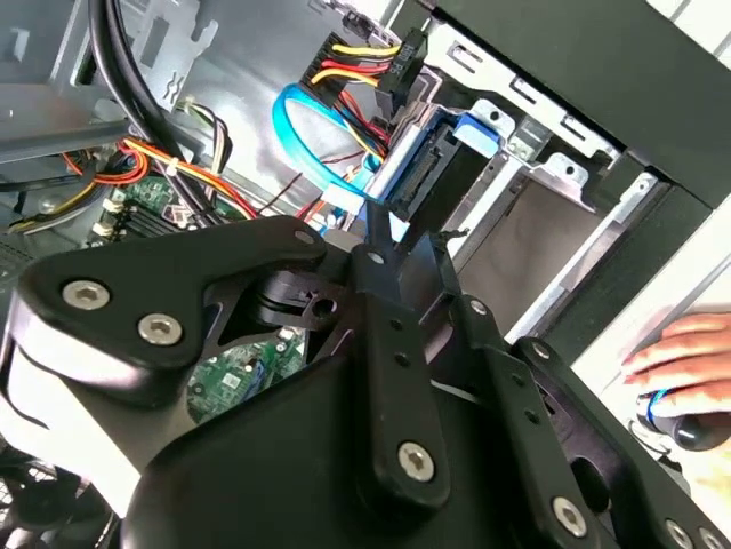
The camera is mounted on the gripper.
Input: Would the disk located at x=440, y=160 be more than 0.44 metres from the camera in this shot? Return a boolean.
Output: false
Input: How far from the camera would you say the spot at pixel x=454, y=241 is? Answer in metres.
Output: 0.185
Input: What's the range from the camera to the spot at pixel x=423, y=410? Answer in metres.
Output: 0.073
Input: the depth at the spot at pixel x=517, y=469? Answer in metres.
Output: 0.071
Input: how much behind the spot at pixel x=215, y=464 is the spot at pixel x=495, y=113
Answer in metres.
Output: 0.107
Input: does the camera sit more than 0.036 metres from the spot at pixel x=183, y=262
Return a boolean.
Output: true
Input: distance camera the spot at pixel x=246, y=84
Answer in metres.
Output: 0.311
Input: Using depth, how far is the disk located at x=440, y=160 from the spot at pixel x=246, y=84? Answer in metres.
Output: 0.195
